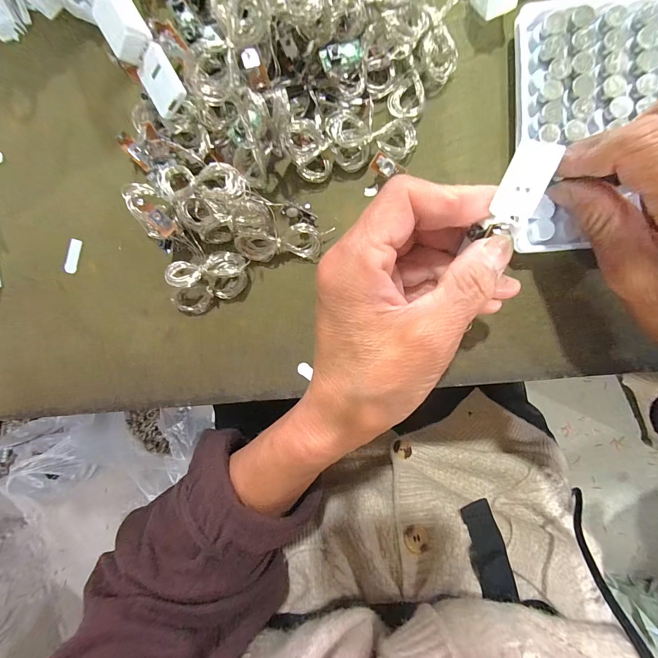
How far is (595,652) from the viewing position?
0.17m

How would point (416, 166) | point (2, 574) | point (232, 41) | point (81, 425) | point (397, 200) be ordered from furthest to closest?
point (2, 574) → point (81, 425) → point (416, 166) → point (232, 41) → point (397, 200)

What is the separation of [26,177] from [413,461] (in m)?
0.40

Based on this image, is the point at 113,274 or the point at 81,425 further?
the point at 81,425

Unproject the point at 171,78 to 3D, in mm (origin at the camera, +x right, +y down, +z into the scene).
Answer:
(-78, -124, 152)

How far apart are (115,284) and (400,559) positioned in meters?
0.30

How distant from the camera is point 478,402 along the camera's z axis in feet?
1.12

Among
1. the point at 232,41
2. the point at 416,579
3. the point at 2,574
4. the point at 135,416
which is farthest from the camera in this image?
the point at 2,574

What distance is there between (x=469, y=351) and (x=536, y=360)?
0.04 metres

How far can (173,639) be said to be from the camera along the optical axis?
175 millimetres

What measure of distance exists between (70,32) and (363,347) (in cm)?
26.7

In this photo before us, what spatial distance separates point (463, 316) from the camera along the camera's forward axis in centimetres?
12.3

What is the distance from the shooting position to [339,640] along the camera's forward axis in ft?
0.59

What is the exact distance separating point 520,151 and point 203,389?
0.21m

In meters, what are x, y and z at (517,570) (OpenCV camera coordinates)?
(0.158, 0.203, 0.258)

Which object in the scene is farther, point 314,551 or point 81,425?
point 81,425

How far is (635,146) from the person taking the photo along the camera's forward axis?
0.391ft

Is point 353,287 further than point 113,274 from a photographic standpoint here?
No

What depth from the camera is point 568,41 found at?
0.16 metres

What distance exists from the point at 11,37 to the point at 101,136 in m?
0.08

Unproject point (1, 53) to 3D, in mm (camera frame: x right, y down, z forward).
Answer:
(-208, -175, 195)

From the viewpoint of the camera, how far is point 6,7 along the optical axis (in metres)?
0.19

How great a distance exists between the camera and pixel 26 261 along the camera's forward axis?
8.16 inches
